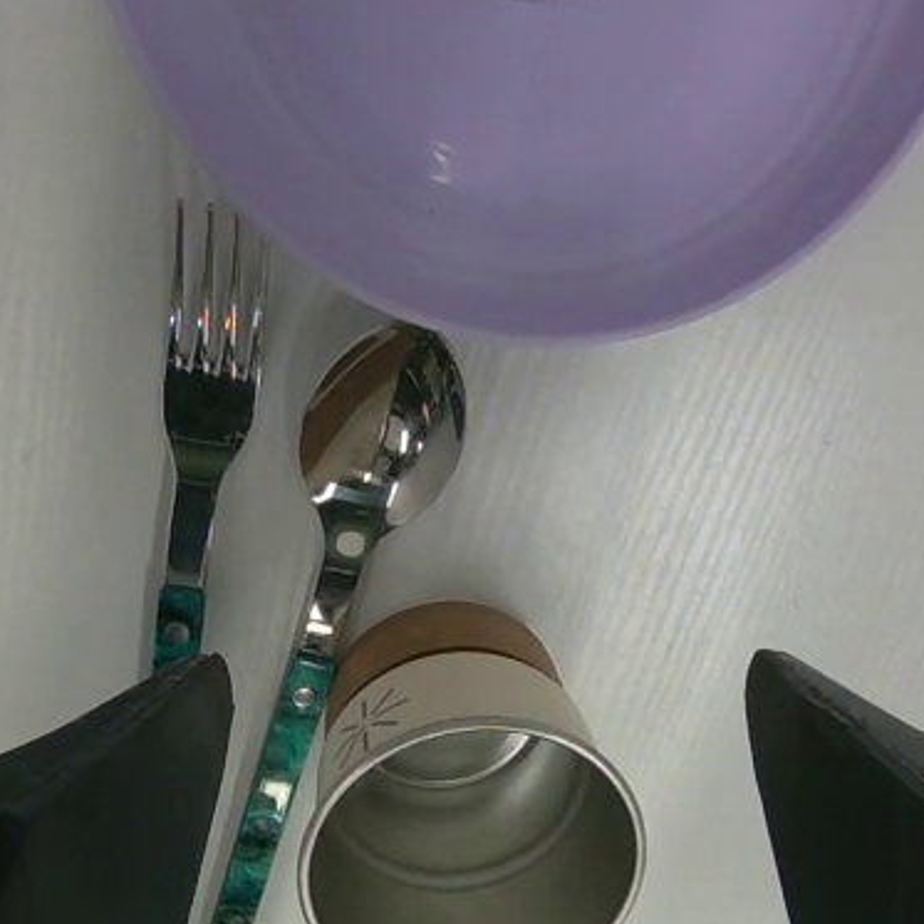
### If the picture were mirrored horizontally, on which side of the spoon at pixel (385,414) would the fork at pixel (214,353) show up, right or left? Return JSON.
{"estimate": "right"}

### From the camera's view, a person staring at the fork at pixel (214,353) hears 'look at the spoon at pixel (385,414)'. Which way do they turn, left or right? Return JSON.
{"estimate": "right"}

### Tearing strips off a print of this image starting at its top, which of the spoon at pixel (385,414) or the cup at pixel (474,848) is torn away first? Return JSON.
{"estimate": "the spoon"}

